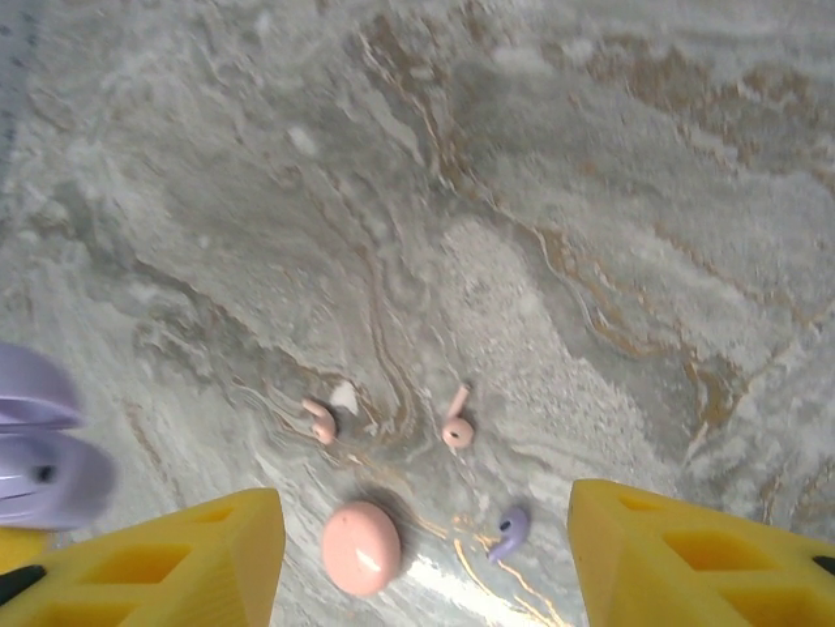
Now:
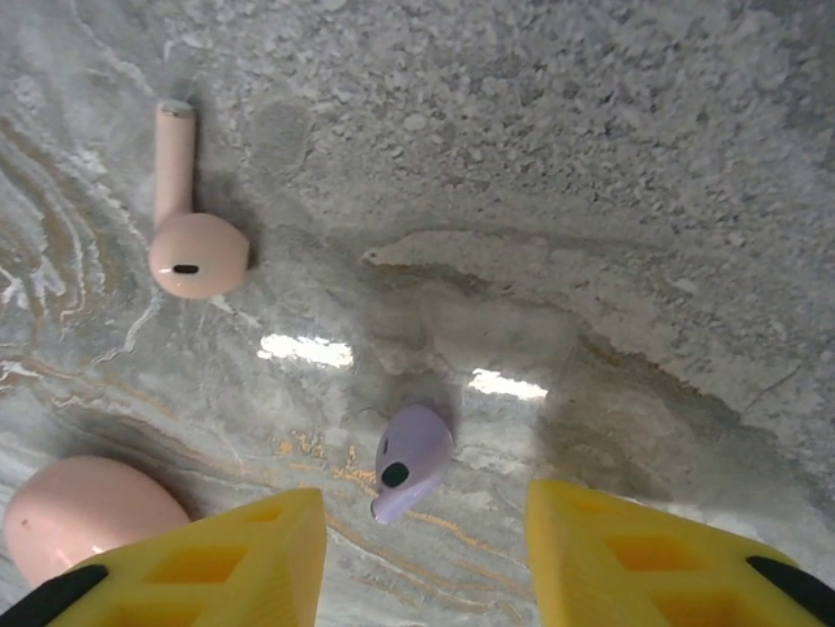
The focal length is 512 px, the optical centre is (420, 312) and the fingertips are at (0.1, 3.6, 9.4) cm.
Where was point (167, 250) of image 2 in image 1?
[450, 426]
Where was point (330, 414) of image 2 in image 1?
[481, 507]
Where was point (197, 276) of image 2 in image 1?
[457, 438]
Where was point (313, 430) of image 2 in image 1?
[471, 513]
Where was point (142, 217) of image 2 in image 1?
[438, 414]
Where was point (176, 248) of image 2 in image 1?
[453, 427]
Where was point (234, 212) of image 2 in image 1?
[471, 421]
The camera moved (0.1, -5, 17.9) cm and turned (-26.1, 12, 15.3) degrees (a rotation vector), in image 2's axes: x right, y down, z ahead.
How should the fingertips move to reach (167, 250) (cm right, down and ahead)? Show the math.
In image 1: (450, 426)
Lens distortion: small
Without the rotation = (450, 426) rotated by (26.1, -12, -15.3) degrees = (339, 193)
Disparity in x = 339 - 167 = 172 px
Pixels from centre = 339 - 420 = -81 px
Depth = (focal length * move right - pixels from centre * move ahead) / disparity = (512 * 0.1 - (-81) * 17.9) / 172 = (51.2 - (-1449.9)) / 172 = 1501.1 / 172 = 8.7 cm
Right of the camera = (x - centre x) * depth / focal length = (167 - 420) * 8.7 / 512 = -4.3 cm
Down from the camera = (y - centre y) * depth / focal length = (250 - 312) * 8.7 / 512 = -1.1 cm
Offset = (right, down, depth) - fingertips = (-4.3, -1.1, 8.7) - (0.1, 3.6, 9.4) = (-4.4, -4.7, -0.7) cm
Would the fingertips close on that exact spot? no
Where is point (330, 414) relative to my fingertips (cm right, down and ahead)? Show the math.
In image 1: (481, 507)
Lens distortion: small
Without the rotation = (481, 507) rotated by (26.1, -12, -15.3) degrees = (388, 259)
Disparity in y = 259 - 414 = -155 px
Pixels from centre = 259 - 312 = -53 px
Depth = (focal length * move down - pixels from centre * move ahead) / disparity = (512 * (-5) - (-53) * 17.9) / (-155) = (-2560 - (-948.7)) / (-155) = -1611.3 / (-155) = 10.4 cm
Right of the camera = (x - centre x) * depth / focal length = (330 - 420) * 10.4 / 512 = -1.8 cm
Down from the camera = (y - centre y) * depth / focal length = (414 - 312) * 10.4 / 512 = 2.1 cm
Offset = (right, down, depth) - fingertips = (-1.8, 2.1, 10.4) - (0.1, 3.6, 9.4) = (-1.9, -1.5, 1.0) cm
Would the fingertips close on that exact spot? no
